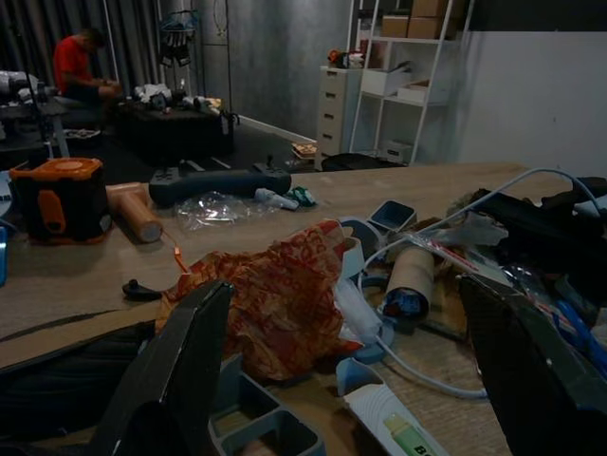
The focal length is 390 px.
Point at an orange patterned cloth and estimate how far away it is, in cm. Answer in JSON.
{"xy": [285, 320], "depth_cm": 28.2}
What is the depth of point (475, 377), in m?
0.295
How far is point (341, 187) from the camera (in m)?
0.657
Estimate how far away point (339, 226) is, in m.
0.313
